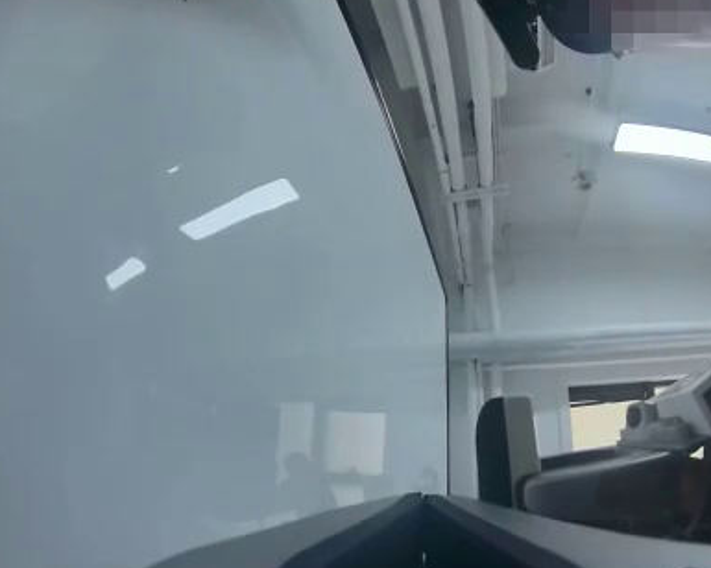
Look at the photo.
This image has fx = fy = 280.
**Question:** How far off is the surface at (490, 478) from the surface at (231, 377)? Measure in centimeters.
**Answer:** 15.6

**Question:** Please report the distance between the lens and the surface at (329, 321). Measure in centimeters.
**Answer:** 21.5

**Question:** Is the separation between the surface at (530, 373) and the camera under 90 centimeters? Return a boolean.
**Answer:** False

